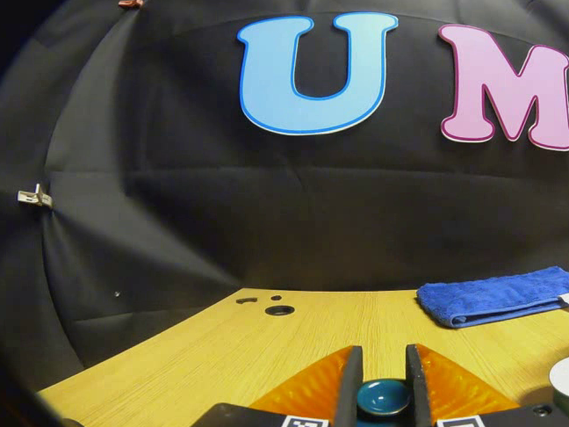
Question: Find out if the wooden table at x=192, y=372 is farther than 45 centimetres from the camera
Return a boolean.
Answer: false

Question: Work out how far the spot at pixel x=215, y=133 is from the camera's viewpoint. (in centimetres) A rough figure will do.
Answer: The camera is 55 centimetres from the spot at pixel x=215, y=133.

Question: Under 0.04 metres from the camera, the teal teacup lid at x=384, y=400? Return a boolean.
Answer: false

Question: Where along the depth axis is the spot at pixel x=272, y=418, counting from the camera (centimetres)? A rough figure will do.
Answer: Depth: 7 centimetres.

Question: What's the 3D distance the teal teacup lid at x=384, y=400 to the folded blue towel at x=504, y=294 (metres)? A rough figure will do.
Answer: It comes to 0.44 metres.

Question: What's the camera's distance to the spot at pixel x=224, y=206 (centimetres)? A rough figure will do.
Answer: About 60 centimetres from the camera.

